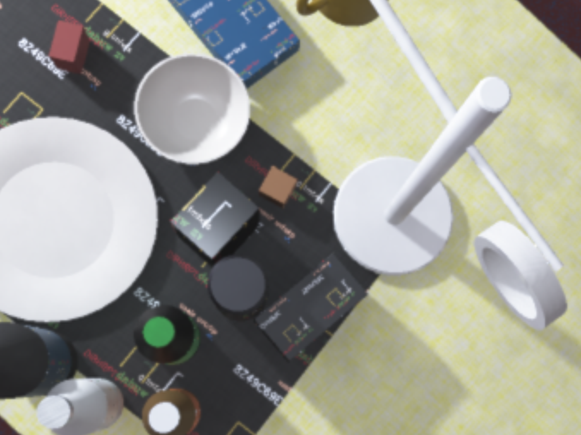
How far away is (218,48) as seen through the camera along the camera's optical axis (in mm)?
1136

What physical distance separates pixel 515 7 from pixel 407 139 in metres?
0.233

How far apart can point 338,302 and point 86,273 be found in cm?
30.4

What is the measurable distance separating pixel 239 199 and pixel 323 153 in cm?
17.9

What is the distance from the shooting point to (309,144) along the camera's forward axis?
1.158 m

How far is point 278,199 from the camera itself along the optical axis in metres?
1.110

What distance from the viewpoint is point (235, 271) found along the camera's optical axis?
1.005 meters

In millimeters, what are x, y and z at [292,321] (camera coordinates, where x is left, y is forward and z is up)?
(-2, 1046, -118)

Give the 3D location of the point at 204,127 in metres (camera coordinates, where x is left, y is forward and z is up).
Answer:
(0.104, 1.153, 0.110)

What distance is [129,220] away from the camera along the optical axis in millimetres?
1124

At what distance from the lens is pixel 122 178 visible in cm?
113.2

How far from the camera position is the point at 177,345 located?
3.205ft

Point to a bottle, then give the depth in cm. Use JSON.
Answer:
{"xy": [170, 415], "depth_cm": 95.1}

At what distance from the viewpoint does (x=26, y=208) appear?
3.705ft
